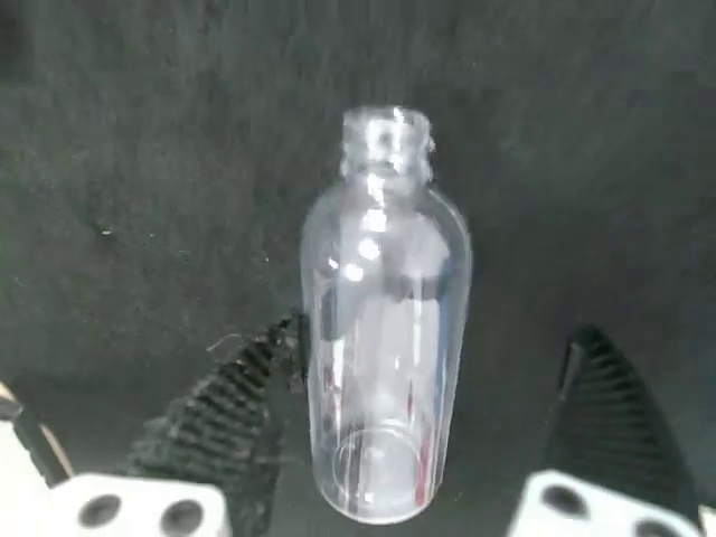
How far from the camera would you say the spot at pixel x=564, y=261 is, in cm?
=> The depth is 14 centimetres.
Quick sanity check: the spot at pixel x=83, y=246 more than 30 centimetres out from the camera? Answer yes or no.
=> no
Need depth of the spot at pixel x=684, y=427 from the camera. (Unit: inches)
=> I'd say 6 inches.
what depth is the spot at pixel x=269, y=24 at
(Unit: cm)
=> 12 centimetres or so.
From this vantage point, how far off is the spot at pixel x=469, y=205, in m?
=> About 0.14 metres from the camera.
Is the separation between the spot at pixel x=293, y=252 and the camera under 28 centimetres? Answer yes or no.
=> yes
